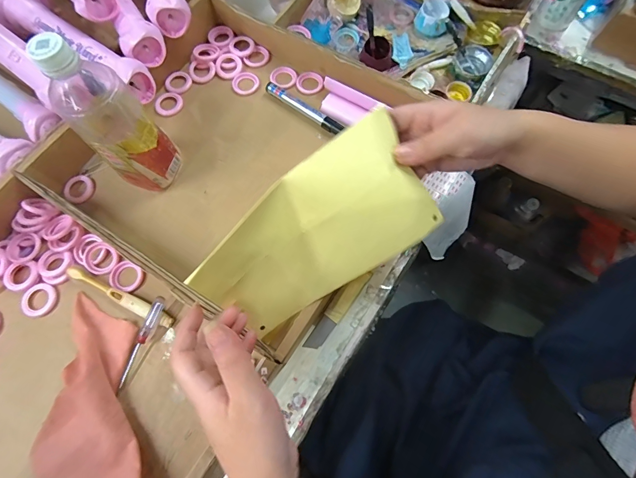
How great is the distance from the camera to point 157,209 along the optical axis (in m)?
0.428

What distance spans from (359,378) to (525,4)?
0.560 meters

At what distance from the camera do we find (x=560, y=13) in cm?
48.1

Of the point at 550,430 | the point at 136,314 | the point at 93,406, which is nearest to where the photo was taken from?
the point at 550,430

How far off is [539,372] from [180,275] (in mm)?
362

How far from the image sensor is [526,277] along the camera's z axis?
1093mm

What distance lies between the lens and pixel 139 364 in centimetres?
37.1

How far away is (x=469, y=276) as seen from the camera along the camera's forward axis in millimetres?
1125

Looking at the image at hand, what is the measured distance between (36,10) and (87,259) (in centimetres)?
33.2

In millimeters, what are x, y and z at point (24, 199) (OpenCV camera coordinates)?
(-344, -46, 408)

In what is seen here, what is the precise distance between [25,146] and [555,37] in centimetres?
72.1

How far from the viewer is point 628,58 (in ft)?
1.583

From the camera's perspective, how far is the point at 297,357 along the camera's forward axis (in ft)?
1.227

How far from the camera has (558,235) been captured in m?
1.113

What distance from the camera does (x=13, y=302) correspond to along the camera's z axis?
0.393m

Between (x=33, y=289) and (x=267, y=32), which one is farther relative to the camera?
(x=267, y=32)

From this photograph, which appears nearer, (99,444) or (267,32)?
(99,444)

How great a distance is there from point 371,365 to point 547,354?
0.244 m

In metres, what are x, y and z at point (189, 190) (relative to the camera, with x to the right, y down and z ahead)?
(-0.159, -0.060, 0.432)

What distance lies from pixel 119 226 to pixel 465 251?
1.018 meters

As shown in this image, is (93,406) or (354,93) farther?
(354,93)

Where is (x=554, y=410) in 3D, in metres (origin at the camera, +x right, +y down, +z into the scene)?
(0.159, 0.115, 0.234)

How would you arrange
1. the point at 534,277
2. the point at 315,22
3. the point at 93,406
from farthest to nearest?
the point at 534,277
the point at 315,22
the point at 93,406
